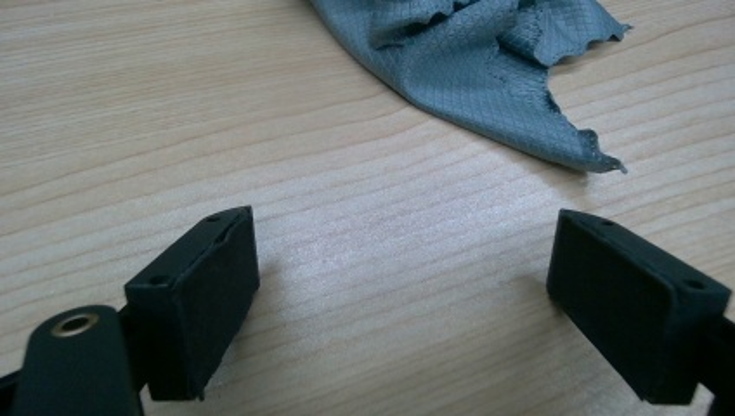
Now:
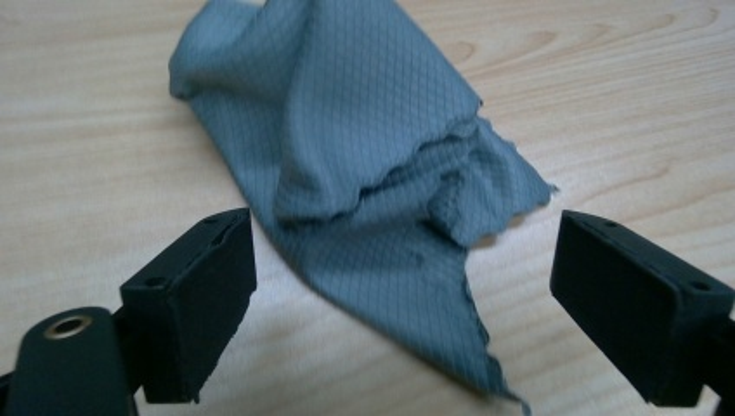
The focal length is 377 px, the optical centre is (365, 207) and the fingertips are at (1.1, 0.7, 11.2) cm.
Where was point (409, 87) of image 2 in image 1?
out of view
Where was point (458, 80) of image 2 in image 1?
out of view
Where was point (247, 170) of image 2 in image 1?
[339, 13]
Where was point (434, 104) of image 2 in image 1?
out of view
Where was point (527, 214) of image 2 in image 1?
[603, 47]
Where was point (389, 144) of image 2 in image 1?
out of view
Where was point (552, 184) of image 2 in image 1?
[625, 24]
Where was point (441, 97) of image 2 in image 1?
out of view
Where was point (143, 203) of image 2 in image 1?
[247, 47]
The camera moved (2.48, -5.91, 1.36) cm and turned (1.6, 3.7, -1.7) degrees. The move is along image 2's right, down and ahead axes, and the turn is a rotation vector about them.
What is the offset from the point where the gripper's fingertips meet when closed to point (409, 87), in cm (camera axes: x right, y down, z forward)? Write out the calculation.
In image 1: out of view, so can't triangulate
Estimated depth ≈ 11.9 cm
Right of the camera = (x - centre x) × depth / focal length = (409 - 365) × 11.9 / 377 = 1.4 cm
Down from the camera = (y - centre y) × depth / focal length = (87 - 207) × 11.9 / 377 = -3.8 cm
Offset = (right, down, depth) - fingertips = (1.4, -3.8, 11.9) - (1.1, 0.7, 11.2) = (0.3, -4.5, 0.7) cm
Is that point where the fingertips would close? no
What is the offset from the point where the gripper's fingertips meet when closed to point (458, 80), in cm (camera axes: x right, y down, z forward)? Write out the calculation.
In image 1: out of view, so can't triangulate
Estimated depth ≈ 12.5 cm
Right of the camera = (x - centre x) × depth / focal length = (458 - 365) × 12.5 / 377 = 3.1 cm
Down from the camera = (y - centre y) × depth / focal length = (80 - 207) × 12.5 / 377 = -4.2 cm
Offset = (right, down, depth) - fingertips = (3.1, -4.2, 12.5) - (1.1, 0.7, 11.2) = (2.0, -4.9, 1.3) cm
Is that point where the fingertips would close? no
